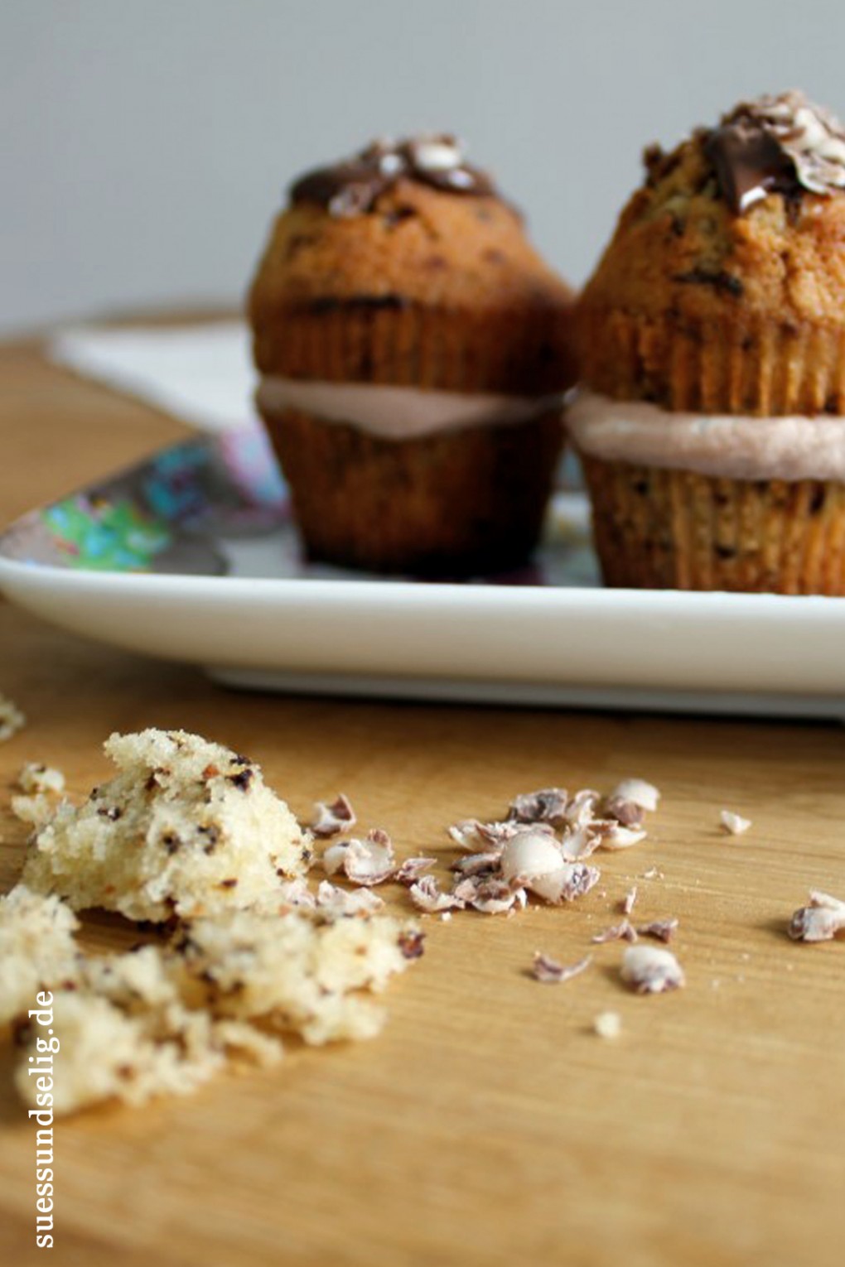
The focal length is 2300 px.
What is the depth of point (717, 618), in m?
0.323
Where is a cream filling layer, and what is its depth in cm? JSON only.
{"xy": [398, 406], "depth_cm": 40.1}
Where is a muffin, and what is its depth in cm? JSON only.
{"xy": [409, 365], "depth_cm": 39.8}
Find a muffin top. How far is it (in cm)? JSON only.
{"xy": [399, 239], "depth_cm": 39.7}
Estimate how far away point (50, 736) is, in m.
0.346
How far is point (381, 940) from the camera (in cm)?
27.8
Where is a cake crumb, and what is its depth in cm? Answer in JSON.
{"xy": [170, 834], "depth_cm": 28.9}
